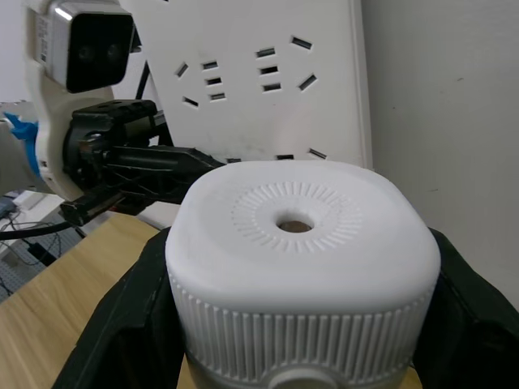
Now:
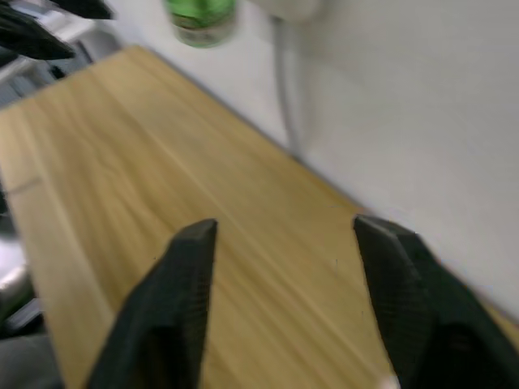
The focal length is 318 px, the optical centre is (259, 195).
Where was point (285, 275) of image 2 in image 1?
out of view
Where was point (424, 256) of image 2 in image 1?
on the gripper
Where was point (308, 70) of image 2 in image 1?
hidden
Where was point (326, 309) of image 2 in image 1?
out of view
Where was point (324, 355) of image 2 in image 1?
out of view
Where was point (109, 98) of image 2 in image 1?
[101, 280]
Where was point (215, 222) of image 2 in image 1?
on the gripper
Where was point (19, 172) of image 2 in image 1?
out of view
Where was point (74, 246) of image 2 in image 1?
out of view
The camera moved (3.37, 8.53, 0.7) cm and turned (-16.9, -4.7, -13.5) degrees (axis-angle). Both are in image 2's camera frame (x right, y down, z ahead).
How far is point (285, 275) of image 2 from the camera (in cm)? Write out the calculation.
In image 1: out of view, so can't triangulate
Depth by eye ≈ 27.7 cm
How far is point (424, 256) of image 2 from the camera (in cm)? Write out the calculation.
In image 1: it moves with the camera, so can't triangulate
Depth by eye ≈ 7.2 cm
